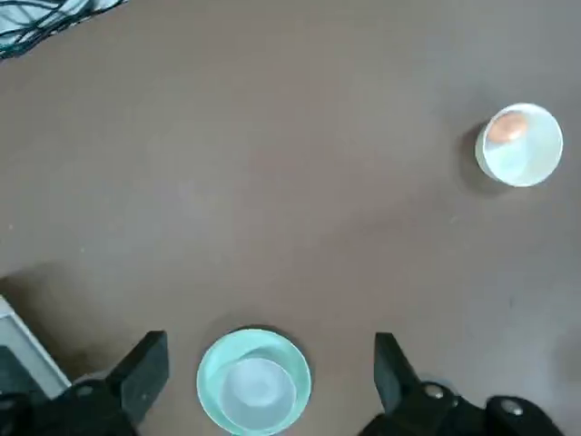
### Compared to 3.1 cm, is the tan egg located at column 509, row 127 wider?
Yes

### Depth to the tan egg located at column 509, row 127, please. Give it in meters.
Roughly 0.529 m

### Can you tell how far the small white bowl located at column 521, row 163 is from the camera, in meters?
Roughly 0.559 m

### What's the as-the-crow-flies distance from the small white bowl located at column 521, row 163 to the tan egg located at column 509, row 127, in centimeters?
Roughly 6.8 cm

